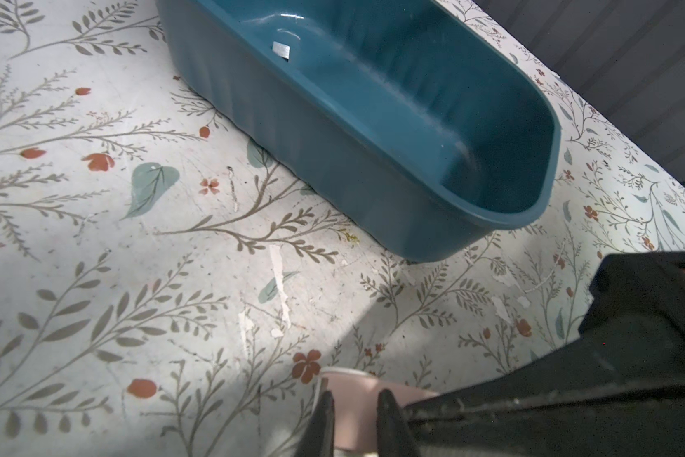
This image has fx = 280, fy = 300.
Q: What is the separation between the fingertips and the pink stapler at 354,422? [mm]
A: 6 mm.
